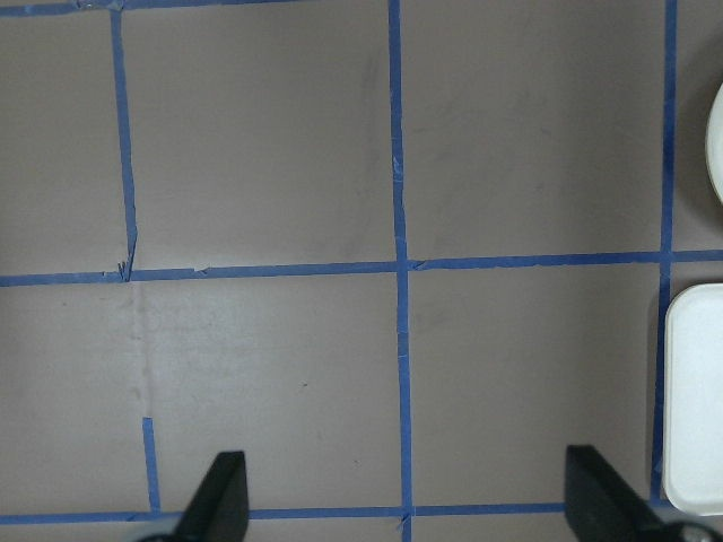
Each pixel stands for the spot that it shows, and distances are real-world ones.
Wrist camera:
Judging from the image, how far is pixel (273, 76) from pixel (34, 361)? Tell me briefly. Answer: Around 35.1 cm, point to point.
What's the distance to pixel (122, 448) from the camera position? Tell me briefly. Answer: I'd say 50.8 cm.
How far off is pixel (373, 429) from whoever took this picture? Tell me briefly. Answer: 50.2 cm.
